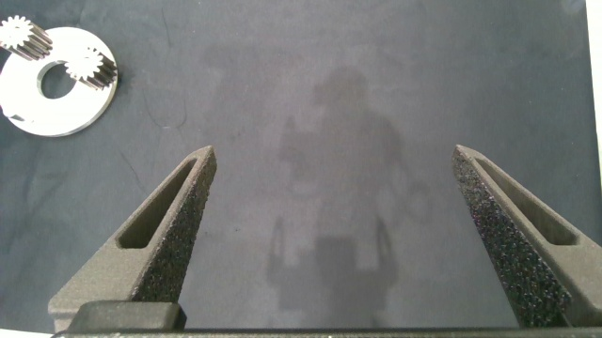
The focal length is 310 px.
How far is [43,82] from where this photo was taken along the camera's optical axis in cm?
37.4

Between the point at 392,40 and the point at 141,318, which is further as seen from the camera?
the point at 392,40

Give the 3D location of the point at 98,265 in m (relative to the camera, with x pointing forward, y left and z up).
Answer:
(0.072, 0.050, -0.023)

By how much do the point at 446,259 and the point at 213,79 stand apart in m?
0.332

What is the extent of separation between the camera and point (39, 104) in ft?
1.170

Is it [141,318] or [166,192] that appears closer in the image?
[141,318]

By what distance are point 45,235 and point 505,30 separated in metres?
0.587

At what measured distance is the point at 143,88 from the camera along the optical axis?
1.218 feet

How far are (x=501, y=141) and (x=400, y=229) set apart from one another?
0.501 ft

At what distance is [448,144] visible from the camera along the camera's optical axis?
0.340m

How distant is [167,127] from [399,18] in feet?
1.015

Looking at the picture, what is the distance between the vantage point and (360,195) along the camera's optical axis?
334 mm

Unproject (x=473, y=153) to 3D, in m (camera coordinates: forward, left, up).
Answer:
(0.114, -0.063, 0.006)

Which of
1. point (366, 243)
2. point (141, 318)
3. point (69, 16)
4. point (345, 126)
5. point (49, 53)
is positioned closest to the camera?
point (141, 318)

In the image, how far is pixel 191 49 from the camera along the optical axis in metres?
0.378

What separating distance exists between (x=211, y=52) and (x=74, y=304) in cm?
36.3

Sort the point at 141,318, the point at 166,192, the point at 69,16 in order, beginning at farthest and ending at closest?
the point at 69,16, the point at 166,192, the point at 141,318

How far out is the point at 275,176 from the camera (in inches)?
13.48

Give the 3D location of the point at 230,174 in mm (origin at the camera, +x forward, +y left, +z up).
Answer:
(345, 84, -5)

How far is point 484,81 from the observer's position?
0.353m

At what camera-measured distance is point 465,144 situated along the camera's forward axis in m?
0.339

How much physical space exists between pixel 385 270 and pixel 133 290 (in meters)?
0.289

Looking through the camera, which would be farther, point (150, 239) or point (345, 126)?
point (345, 126)
